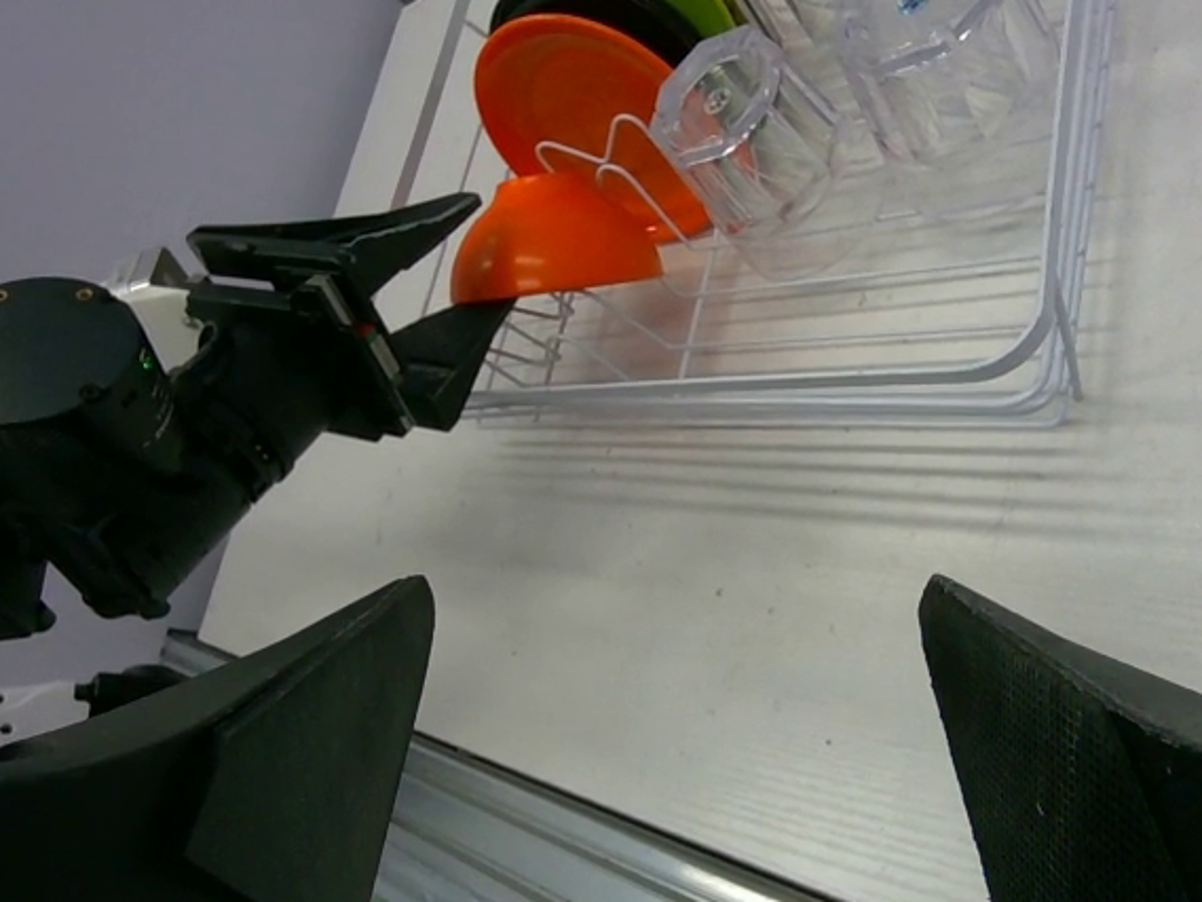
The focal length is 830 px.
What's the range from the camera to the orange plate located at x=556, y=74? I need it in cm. 42.4 cm from the camera.
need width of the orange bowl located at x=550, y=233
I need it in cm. It measures about 9.0 cm.
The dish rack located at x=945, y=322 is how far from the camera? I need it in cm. Depth: 37.1 cm.
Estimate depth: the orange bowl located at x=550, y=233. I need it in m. About 0.397 m from the camera.
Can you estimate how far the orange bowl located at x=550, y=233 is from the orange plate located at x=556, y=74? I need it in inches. It comes to 3.7 in.
